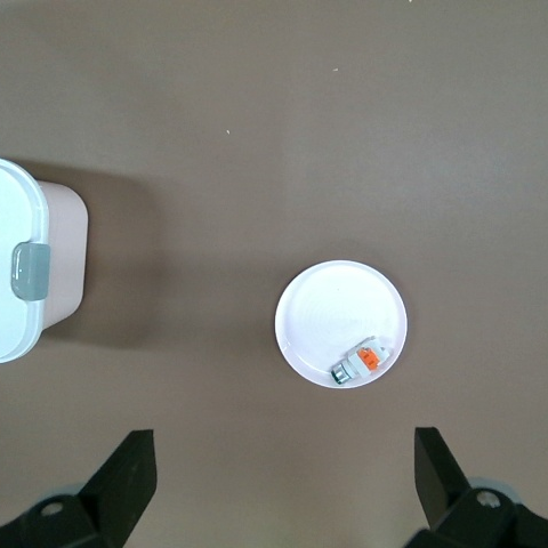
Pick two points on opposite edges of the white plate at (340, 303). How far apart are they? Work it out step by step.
Actual size ≈ 18.5 cm
Opposite edges: (275, 324), (407, 324)
Apparent size = 407 - 275 = 132 px
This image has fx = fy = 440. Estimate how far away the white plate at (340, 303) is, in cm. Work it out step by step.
Depth = focal length × actual size / apparent size = 440 × 18.5 / 132 = 61.7 cm
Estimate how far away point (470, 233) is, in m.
0.609
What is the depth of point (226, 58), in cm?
59.6
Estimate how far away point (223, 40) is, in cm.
59.3
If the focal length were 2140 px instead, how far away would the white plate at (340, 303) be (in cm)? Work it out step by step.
Depth = focal length × actual size / apparent size = 2140 × 18.5 / 132 = 299.9 cm
